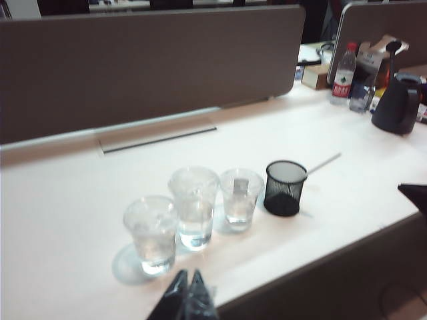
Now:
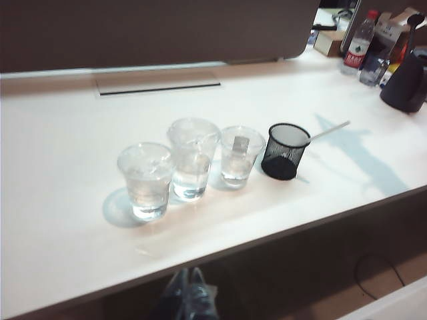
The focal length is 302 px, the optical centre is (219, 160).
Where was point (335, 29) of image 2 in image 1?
[319, 63]
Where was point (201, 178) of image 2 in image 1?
[206, 225]
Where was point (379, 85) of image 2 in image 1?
[370, 110]
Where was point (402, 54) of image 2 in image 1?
[387, 78]
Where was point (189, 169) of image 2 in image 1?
[192, 217]
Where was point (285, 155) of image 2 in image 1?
[285, 191]
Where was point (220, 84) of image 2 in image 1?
[216, 128]
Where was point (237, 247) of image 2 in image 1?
[249, 292]
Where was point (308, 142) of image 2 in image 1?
[305, 177]
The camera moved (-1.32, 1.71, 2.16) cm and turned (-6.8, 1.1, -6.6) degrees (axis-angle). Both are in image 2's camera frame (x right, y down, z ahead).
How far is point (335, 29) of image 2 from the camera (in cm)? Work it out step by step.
In image 1: (319, 63)
Lens distortion: small
Without the rotation = (319, 63) rotated by (6.8, -1.1, 6.6) degrees = (330, 35)
Disparity in y = 35 - 29 = 6 px, too small to triangulate
Estimated depth ≈ 143.1 cm
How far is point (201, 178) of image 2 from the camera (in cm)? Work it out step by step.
In image 1: (206, 225)
Lens distortion: small
Without the rotation = (206, 225) rotated by (6.8, -1.1, 6.6) degrees = (195, 186)
Disparity in y = 186 - 178 = 8 px, too small to triangulate
Estimated depth ≈ 56.3 cm
